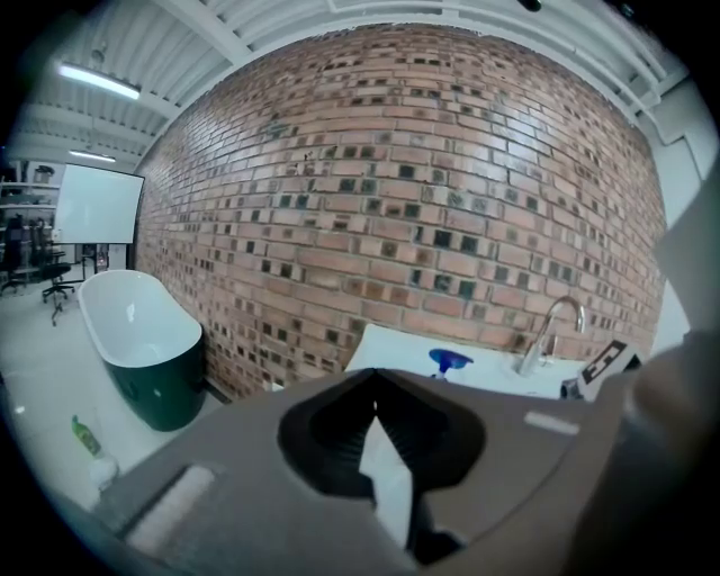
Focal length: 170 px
1. Who is nearer to the camera, the surface at 413,150 or the surface at 320,390? Reply in plain English.
It looks like the surface at 320,390 is nearer.
2. For this image, determine the depth of the surface at 480,340. In m, please. Reply in plain English.
0.432 metres.
3. The surface at 303,293 closer than 0.9 metres to the lens? Answer yes or no.
yes
4. Does the surface at 272,244 fall at a range of less than 0.4 metres from the camera? Answer yes or no.
no
5. How far off is the surface at 342,318 from whoever took this picture, in m? Reply in plain English.
About 0.516 metres.
6. Report the depth value at the surface at 432,309. In m, please. Reply in plain English.
It's 0.455 metres away.
